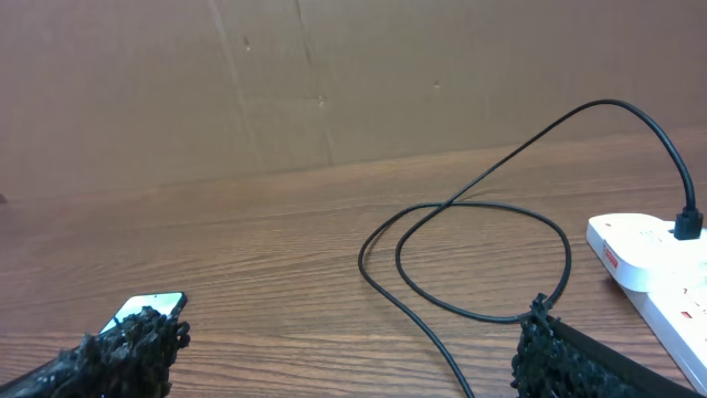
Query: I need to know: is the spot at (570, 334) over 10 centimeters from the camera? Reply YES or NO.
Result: NO
